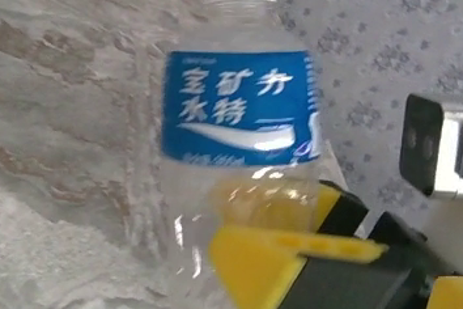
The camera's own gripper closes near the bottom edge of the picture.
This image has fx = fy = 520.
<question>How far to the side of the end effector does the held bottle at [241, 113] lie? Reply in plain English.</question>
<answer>Should be 2.6 cm right.</answer>
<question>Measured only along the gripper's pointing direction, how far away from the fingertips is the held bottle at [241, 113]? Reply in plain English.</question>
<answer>11.3 cm.</answer>
